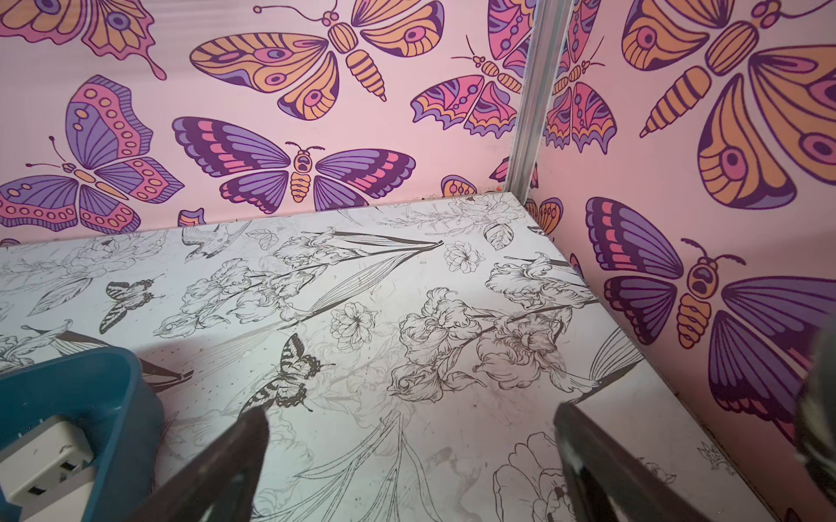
[INFO] finger-to-blue tray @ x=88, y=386 gap: 33.9 centimeters
